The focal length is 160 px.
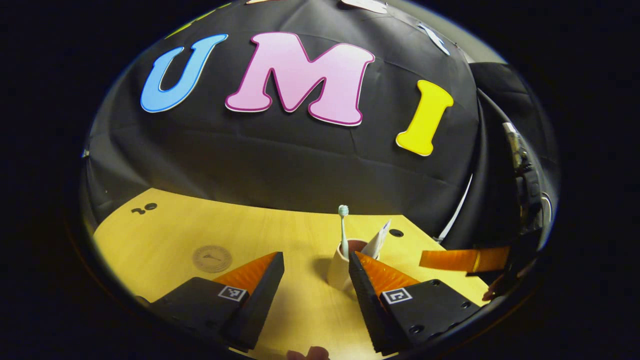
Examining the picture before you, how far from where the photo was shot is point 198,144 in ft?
1.16

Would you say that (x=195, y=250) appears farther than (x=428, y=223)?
No

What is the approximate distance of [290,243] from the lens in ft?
1.23

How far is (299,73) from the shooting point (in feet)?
1.01

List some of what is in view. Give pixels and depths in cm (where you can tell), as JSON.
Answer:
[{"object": "tan cup", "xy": [340, 272], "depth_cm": 24.2}, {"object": "yellow wooden counter", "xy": [310, 234], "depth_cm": 42.7}, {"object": "toothpaste", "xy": [378, 240]}, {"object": "round coaster", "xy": [211, 259], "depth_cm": 25.1}, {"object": "toothbrush", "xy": [343, 227]}]

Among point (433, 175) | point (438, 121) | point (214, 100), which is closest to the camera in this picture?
point (214, 100)

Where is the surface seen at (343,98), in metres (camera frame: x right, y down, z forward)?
(0.064, -0.251, 0.364)

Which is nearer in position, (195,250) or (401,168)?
(195,250)

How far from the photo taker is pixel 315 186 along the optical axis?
49.3 centimetres

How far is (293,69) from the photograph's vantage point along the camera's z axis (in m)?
0.30

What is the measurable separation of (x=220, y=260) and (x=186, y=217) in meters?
0.22

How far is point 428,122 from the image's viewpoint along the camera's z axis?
41.5 cm

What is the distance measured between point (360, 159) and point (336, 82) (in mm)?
262

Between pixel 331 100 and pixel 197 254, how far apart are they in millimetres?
532

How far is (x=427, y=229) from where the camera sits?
26.80 inches

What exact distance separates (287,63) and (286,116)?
6.73 inches

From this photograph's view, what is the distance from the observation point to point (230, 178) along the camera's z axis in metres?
0.44

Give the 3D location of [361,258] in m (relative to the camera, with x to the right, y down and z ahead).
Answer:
(0.040, 0.081, 0.133)
